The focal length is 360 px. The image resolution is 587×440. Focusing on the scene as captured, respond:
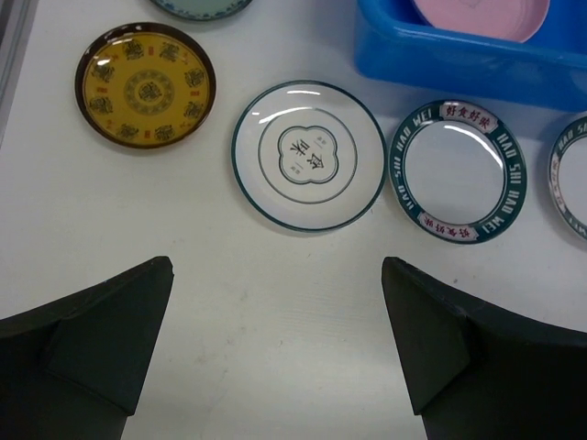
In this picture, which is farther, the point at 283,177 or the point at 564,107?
the point at 564,107

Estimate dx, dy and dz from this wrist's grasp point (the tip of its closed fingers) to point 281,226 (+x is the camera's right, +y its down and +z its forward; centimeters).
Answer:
(-1.1, -1.4, 25.6)

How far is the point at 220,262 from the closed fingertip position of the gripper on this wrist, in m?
0.26

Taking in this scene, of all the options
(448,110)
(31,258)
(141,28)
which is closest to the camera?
(31,258)

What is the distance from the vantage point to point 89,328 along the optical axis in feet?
0.28

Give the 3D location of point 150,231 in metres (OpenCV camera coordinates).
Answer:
(-0.156, 0.007, 0.386)

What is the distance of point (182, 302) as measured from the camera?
0.38 m

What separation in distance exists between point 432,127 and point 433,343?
0.41 m

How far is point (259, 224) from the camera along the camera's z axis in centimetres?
40.3

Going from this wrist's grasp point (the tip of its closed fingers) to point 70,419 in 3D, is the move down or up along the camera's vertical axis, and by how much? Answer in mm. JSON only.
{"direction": "down", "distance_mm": 28}

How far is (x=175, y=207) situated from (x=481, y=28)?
0.46 m

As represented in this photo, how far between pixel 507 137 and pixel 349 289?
0.916 feet

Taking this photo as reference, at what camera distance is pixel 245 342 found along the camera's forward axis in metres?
0.38

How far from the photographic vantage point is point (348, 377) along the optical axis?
0.39 metres

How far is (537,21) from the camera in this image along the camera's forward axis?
1.513ft

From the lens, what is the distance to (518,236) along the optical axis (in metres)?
0.45

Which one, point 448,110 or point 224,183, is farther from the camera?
point 448,110

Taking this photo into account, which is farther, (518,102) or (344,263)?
(518,102)

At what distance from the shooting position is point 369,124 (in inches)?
17.24

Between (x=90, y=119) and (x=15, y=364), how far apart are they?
0.38 meters

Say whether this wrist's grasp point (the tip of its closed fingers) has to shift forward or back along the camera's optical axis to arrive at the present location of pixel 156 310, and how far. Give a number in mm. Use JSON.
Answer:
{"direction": "back", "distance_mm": 20}

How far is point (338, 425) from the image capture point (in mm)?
384

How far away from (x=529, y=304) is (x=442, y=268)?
0.12 m

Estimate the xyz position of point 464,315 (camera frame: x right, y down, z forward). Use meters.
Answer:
(0.040, 0.021, 0.084)

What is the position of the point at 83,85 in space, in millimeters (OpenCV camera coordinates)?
(-231, -152, 387)

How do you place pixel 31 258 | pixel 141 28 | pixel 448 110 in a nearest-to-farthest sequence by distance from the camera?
pixel 31 258
pixel 141 28
pixel 448 110

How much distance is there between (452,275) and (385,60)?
0.26m
